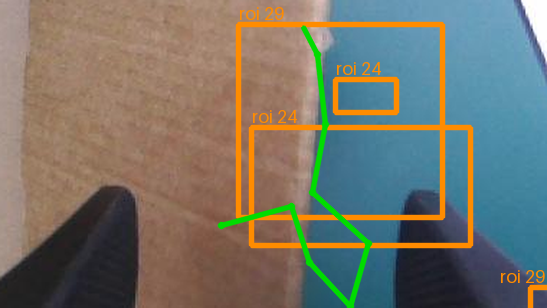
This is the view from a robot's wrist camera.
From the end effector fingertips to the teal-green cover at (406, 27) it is 9.9 cm.
